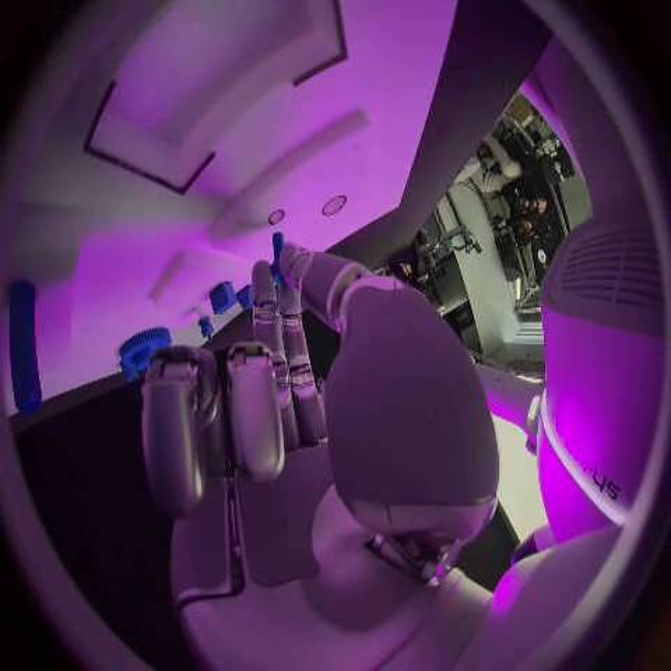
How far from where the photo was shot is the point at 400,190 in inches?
7.36

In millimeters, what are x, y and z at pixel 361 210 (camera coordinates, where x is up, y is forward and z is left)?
(108, 187, -32)

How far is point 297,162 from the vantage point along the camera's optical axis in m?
0.086

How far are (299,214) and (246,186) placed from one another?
0.175 feet

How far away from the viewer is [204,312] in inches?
7.47

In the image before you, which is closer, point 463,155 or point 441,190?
point 463,155

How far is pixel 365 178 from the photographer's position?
0.134 m

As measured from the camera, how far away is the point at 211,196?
0.077 meters

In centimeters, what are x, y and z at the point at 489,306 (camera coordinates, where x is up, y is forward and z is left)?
(34.3, 234.3, -249.2)

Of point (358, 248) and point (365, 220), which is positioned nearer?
point (365, 220)

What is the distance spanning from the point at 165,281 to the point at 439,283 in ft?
5.286

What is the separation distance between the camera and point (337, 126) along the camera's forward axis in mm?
77

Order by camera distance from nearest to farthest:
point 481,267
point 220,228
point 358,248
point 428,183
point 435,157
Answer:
point 220,228, point 435,157, point 428,183, point 358,248, point 481,267

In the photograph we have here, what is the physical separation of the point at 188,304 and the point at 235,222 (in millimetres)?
100

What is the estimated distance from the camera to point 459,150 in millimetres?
144

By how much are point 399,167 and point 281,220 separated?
0.370ft

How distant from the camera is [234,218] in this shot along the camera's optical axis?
3.87 inches

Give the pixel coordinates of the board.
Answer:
(168, 210)
